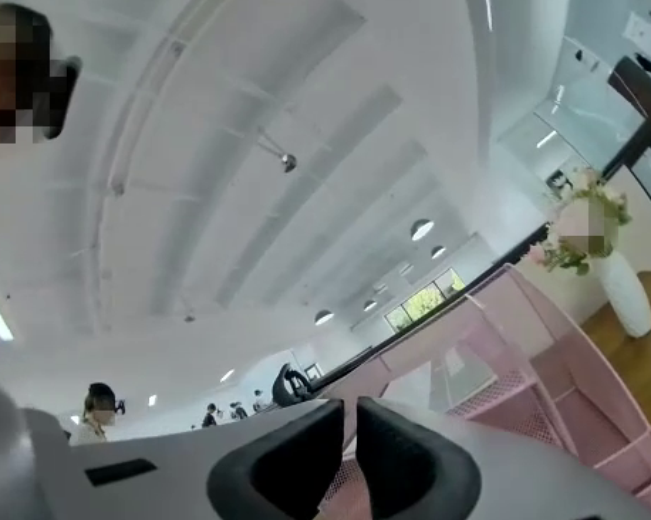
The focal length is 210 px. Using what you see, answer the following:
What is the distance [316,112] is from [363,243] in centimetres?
346.9

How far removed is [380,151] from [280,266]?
3.13 metres

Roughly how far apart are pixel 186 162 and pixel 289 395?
269.3 centimetres

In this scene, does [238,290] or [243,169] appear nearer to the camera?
[243,169]

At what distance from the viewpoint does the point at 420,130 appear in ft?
10.40

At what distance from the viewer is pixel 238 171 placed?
2543 mm

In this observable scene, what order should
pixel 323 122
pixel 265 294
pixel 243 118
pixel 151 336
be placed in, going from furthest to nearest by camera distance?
pixel 265 294, pixel 151 336, pixel 323 122, pixel 243 118

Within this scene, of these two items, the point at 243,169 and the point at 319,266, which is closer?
the point at 243,169

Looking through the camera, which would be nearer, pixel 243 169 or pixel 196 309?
pixel 243 169

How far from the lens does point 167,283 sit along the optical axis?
132.64 inches

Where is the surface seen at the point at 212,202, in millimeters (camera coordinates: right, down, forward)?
(-1520, -798, 2767)

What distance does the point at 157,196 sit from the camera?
2.29 meters

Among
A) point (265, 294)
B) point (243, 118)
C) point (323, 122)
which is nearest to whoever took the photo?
point (243, 118)

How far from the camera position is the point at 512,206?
260.4cm

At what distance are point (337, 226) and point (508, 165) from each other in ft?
11.00

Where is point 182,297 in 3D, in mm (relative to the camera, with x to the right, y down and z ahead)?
(-2859, 671, 3875)

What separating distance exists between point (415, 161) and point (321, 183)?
214.3cm

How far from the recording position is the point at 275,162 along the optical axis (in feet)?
9.61

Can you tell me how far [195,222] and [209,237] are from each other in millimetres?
434

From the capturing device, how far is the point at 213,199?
108.02 inches

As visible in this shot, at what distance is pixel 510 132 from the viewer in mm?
2357

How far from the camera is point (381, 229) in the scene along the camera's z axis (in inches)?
211.04

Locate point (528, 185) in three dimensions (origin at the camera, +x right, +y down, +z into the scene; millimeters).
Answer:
(2664, -1118, 2142)
